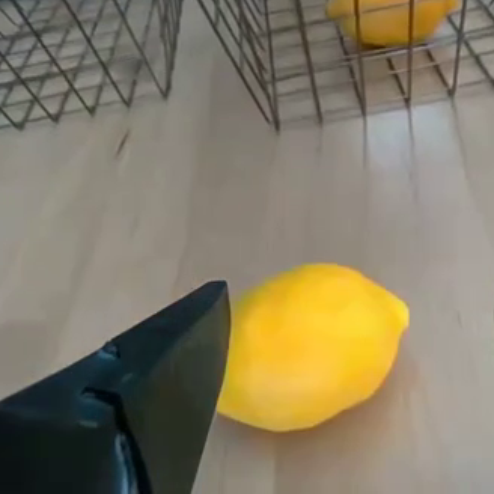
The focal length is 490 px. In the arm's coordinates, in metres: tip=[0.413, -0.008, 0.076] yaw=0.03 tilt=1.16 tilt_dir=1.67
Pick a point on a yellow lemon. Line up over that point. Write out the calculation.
Yellow lemon: at (318, 327)
Spot straight below the gripper: (380, 443)
Gap right in the picture: about -0.014 m
Gap up in the picture: about 0.015 m
Picture right, in the arm's axes = (cos(yaw), sin(yaw)) = (cos(0.03), sin(0.03)) = (1.000, 0.030)
Picture up, in the arm's axes = (-sin(yaw), cos(yaw)) = (-0.030, 1.000)
Move = gap right * picture right + gap up * picture up = -0.014 * (1.000, 0.030) + 0.015 * (-0.030, 1.000) = (-0.014, 0.015) m
New position = tip + move = (0.413, -0.008) + (-0.014, 0.015) = (0.399, 0.007) m
Length of the move = sqrt((-0.014)^2 + 0.015^2) = 0.021 m
Lined up to begin with (within 0.02 m)? 0.021 >= 0.02, so no
